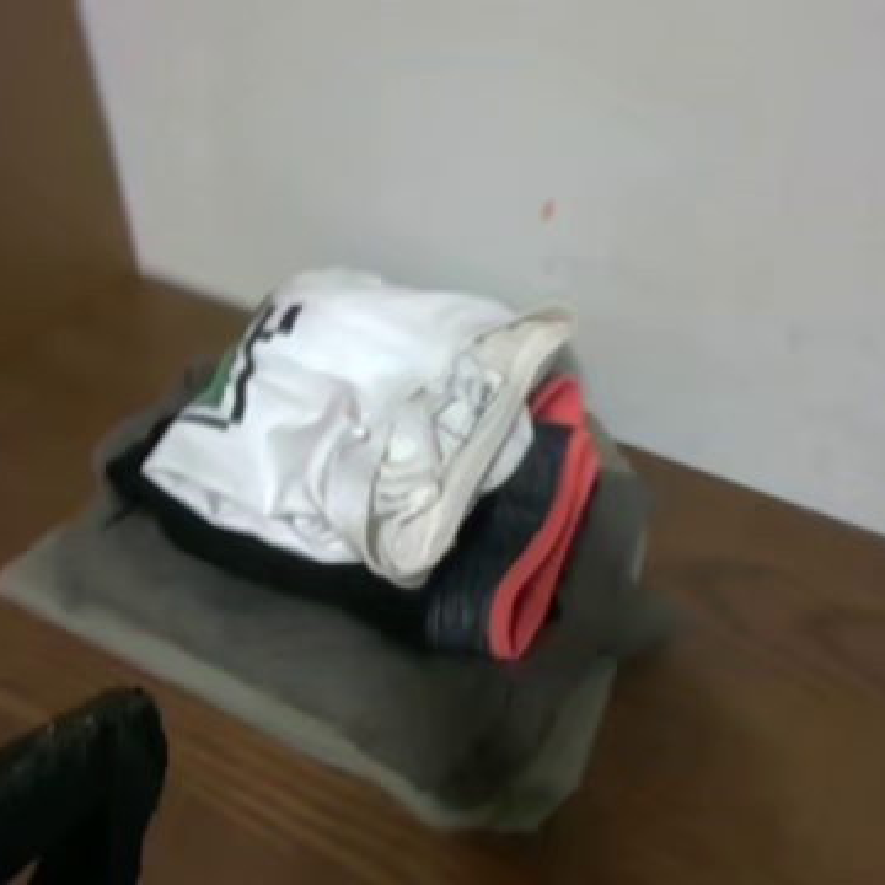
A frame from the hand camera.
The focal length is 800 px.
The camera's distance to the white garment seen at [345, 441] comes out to 42cm.
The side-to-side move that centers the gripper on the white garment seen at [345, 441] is 11cm to the left.
